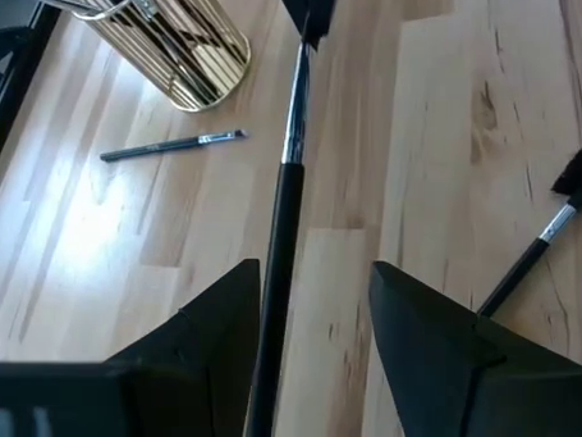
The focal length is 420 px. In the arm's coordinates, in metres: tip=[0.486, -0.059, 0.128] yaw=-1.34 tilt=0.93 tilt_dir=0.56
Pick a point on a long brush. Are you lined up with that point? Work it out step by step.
Long brush: pixel (284, 195)
Going straight down, the gripper lands at: (400, 355)
Offset right in the picture ≈ -0.010 m
Offset up in the picture ≈ 0.027 m
Picture right, in the arm's axes = (cos(yaw), sin(yaw)) = (cos(-1.34), sin(-1.34)) = (0.229, -0.973)
Picture up, in the arm's axes = (-sin(yaw), cos(yaw)) = (0.973, 0.229)
Move = offset right × picture right + offset up × picture up = -0.010 × (0.229, -0.973) + 0.027 × (0.973, 0.229) = (0.024, 0.016) m
Target = tip + move = (0.486, -0.059) + (0.024, 0.016) = (0.510, -0.043) m
Distance to move = √(0.024² + 0.016²) = 0.029 m
Lined up (within 0.02 m)? 0.029 ≥ 0.02, so no
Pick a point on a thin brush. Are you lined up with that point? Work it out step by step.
Thin brush: pixel (173, 145)
Going straight down, the gripper lands at: (400, 355)
Offset right in the picture ≈ -0.149 m
Offset up in the picture ≈ 0.165 m
Picture right, in the arm's axes = (cos(yaw), sin(yaw)) = (cos(-1.34), sin(-1.34)) = (0.229, -0.973)
Picture up, in the arm's axes = (-sin(yaw), cos(yaw)) = (0.973, 0.229)
Move = offset right × picture right + offset up × picture up = -0.149 × (0.229, -0.973) + 0.165 × (0.973, 0.229) = (0.126, 0.183) m
Target = tip + move = (0.486, -0.059) + (0.126, 0.183) = (0.612, 0.124) m
Distance to move = √(0.126² + 0.183²) = 0.222 m
Lined up (within 0.02 m)? 0.222 ≥ 0.02, so no
